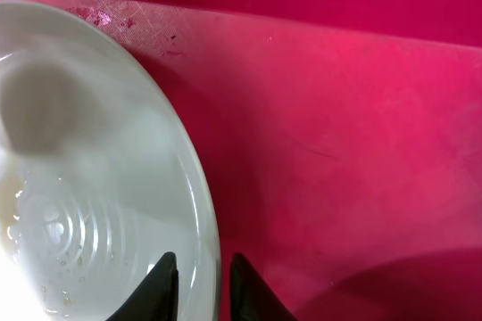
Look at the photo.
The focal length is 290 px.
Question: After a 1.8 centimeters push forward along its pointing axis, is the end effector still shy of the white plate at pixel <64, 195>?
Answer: Yes

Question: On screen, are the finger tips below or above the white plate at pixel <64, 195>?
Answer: Below

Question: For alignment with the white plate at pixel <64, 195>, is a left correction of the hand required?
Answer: Yes

